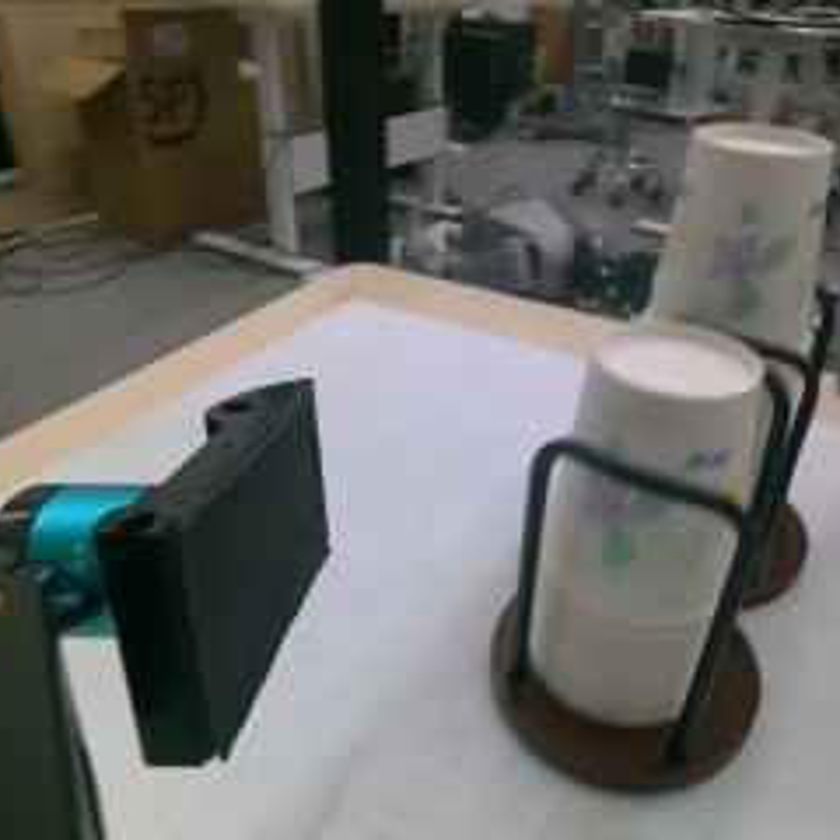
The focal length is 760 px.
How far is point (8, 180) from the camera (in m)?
2.28
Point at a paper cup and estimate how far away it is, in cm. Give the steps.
Pixel: (740, 253)
Endpoints: (675, 212), (822, 245)
Size in pixels = √((822 - 675)² + (245 - 212)²) = 151 px
Real size ≈ 5.7 cm
Distance from the camera = focal length × real size / size in pixels = 760 × 5.7 / 151 = 28.7 cm
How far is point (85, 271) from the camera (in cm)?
216.7
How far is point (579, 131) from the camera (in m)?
3.87
